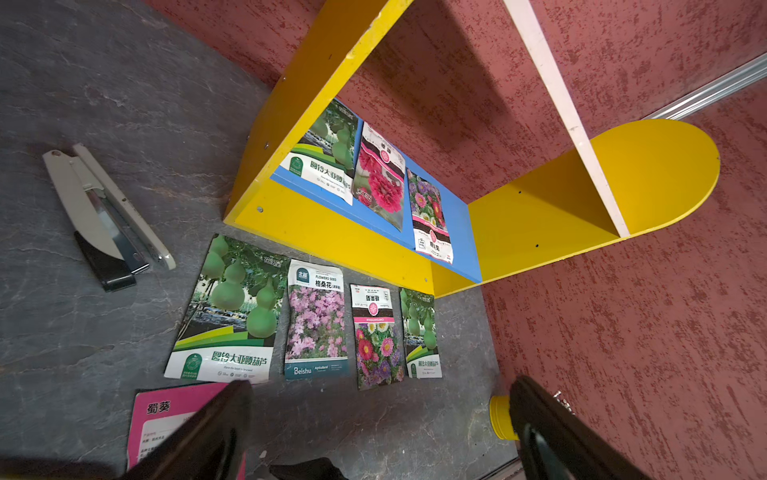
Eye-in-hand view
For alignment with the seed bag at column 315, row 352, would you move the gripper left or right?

left

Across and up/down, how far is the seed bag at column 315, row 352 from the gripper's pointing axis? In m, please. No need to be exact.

left 0.10 and down 0.24

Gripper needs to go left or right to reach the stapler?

left

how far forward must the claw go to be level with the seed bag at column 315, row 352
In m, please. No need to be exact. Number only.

0.23

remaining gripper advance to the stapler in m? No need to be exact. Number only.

0.20

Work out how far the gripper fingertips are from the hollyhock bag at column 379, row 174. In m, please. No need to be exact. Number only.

0.40

